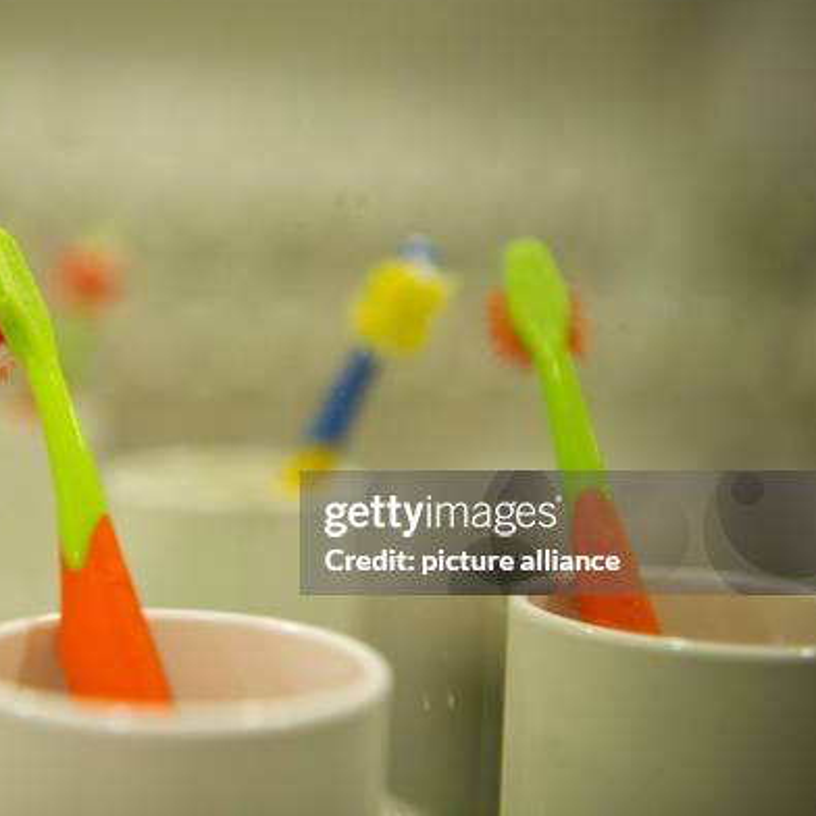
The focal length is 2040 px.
[INFO] which nearer the green plastic handle @ [44, 390] or the cup rim @ [180, 717]: The cup rim
[INFO] the toothbrush neck @ [65, 459] span: 3.8 cm
[INFO] the toothbrush neck @ [65, 459] grip opening: 0.8 cm
